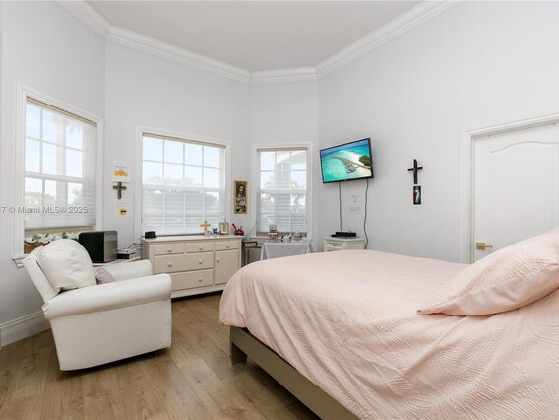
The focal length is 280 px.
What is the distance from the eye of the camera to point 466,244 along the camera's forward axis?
283cm

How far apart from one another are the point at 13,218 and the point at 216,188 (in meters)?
2.51

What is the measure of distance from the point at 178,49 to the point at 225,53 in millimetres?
676

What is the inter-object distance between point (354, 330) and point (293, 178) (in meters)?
3.64

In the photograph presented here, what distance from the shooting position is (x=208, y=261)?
3958 mm

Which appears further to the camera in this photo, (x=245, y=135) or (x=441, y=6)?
(x=245, y=135)

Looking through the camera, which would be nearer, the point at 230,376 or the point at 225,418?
the point at 225,418

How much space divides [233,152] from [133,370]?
3.37 metres

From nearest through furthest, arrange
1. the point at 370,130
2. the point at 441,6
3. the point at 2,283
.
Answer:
the point at 2,283
the point at 441,6
the point at 370,130

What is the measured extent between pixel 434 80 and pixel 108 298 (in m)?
3.70

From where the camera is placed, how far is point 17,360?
219 centimetres

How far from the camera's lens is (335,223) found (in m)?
4.27

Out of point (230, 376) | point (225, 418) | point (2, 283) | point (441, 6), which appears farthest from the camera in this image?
point (441, 6)

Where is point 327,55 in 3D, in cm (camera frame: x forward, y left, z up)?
(426, -71, 231)

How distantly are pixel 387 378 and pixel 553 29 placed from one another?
2996 millimetres

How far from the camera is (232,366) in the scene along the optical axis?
2161 millimetres

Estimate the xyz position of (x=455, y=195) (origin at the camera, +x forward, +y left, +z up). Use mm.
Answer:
(2907, -1783, 145)

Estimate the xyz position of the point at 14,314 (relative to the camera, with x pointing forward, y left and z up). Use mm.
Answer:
(2539, 2410, -943)

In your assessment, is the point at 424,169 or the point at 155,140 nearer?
the point at 424,169

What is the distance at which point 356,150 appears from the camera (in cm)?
379

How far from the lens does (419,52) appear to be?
10.7 ft

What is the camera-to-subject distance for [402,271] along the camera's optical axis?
1.90 meters

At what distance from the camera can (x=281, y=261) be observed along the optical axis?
2166mm
